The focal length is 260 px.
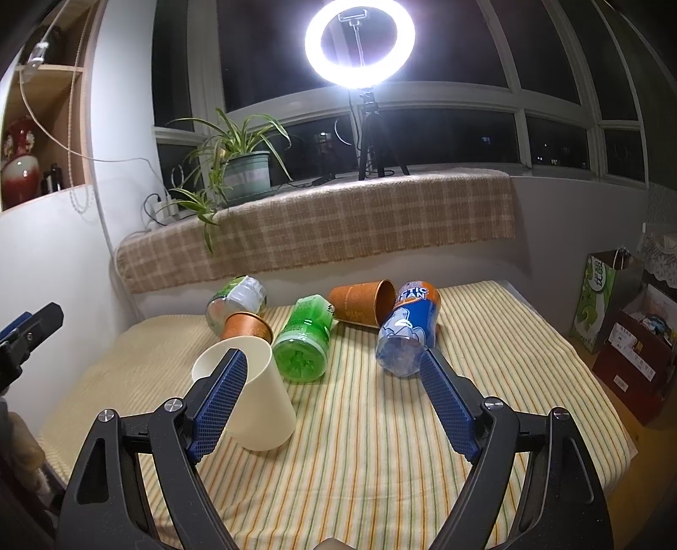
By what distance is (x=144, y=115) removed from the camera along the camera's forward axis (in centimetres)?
56.4

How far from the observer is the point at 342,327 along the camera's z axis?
0.39 m

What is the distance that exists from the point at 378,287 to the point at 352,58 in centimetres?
50.0

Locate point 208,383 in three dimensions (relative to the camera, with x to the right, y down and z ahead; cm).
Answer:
(-4.7, 3.8, 8.5)

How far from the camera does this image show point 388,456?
0.18 meters

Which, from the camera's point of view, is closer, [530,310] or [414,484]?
[414,484]

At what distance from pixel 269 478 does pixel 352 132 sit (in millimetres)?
1224

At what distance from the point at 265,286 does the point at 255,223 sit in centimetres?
12.8

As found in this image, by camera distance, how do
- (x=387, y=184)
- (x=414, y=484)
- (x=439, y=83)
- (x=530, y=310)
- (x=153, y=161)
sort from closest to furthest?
(x=414, y=484) → (x=530, y=310) → (x=387, y=184) → (x=153, y=161) → (x=439, y=83)

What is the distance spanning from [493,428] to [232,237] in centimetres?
49.6

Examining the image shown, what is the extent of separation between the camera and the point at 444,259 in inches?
18.31

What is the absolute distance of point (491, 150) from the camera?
101.8 centimetres

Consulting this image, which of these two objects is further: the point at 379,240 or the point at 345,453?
the point at 379,240

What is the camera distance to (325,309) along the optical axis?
1.148 feet

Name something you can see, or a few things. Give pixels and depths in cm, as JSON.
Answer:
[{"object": "striped counter", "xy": [381, 444], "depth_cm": 19.7}]

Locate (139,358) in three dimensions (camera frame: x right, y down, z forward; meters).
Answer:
(-0.363, 0.143, 0.370)

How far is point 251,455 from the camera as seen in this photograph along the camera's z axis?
200 mm

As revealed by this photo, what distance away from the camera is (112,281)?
0.50 metres
